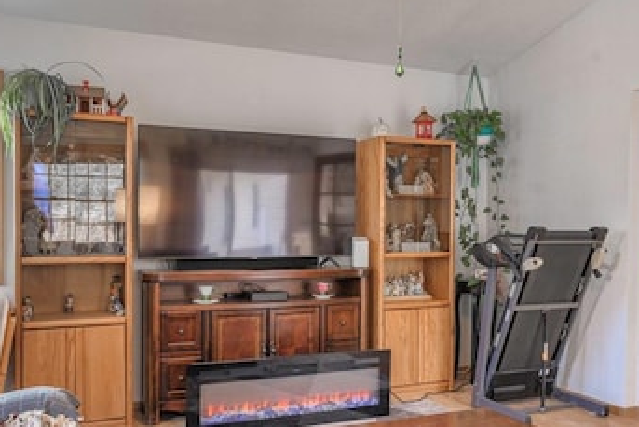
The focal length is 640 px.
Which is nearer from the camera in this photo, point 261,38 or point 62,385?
point 62,385

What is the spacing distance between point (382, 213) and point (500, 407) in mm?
1596

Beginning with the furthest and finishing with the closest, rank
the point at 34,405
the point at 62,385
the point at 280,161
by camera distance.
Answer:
1. the point at 280,161
2. the point at 62,385
3. the point at 34,405

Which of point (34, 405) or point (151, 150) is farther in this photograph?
point (151, 150)

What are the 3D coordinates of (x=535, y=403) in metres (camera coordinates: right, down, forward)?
(1.54, 1.35, 4.47)

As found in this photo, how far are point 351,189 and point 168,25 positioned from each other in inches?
67.2

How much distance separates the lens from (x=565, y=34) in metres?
4.71

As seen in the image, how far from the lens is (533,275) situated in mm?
4125

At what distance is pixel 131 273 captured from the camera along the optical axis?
410cm

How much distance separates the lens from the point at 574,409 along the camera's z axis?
4.37m

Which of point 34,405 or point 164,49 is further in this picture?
point 164,49

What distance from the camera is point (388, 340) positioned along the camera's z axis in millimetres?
4725

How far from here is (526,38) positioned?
4.93 m

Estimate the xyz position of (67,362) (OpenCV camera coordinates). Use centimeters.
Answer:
(-149, 89, 392)

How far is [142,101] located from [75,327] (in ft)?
5.15

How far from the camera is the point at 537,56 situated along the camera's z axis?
16.3ft

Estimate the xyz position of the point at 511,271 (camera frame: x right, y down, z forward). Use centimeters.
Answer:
(129, 39, 425)

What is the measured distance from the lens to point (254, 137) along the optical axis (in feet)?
14.9

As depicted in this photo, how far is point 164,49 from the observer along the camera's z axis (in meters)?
4.56

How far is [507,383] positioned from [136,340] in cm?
255

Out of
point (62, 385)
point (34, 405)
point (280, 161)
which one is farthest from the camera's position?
point (280, 161)

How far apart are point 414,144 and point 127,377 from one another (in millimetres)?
2624

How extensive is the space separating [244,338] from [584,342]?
242cm
